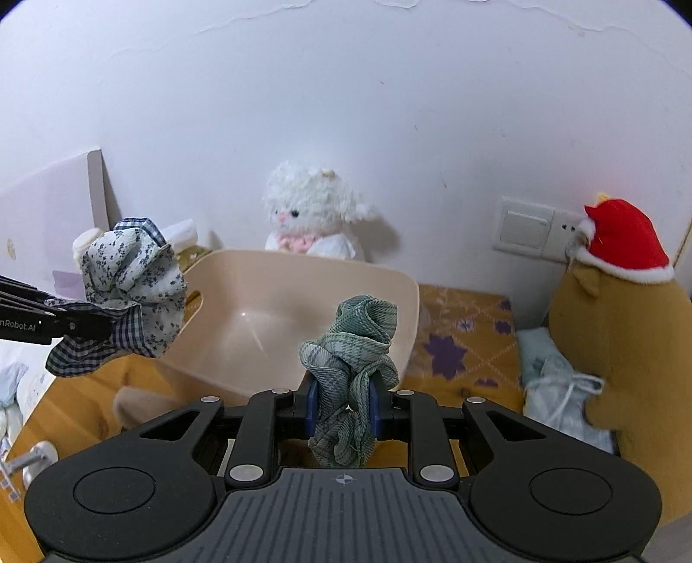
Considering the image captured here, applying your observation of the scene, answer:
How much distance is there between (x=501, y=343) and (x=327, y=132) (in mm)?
403

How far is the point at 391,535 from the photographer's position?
0.131 ft

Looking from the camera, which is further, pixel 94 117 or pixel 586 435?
pixel 94 117

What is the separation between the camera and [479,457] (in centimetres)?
6.7

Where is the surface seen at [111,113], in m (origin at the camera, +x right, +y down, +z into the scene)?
(-0.439, -0.354, 0.423)

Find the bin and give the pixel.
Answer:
(402, 303)

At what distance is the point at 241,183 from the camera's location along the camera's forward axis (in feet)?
1.642

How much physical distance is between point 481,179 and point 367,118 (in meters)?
0.183

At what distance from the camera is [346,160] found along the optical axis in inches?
17.89

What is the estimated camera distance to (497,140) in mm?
350

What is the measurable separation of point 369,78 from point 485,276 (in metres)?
0.346

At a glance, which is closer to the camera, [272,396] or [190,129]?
[272,396]

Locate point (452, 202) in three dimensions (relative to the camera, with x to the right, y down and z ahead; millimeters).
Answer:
(158, -136, 424)

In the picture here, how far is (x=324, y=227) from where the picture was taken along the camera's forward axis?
15.99 inches

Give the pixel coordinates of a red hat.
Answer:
(629,237)

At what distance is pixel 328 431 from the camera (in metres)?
0.110

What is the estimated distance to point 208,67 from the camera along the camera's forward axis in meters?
0.380

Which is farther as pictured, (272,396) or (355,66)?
(355,66)

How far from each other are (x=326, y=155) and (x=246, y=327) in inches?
11.05

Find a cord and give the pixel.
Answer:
(568, 393)

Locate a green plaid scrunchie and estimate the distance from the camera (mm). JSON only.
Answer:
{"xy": [352, 346], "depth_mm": 116}
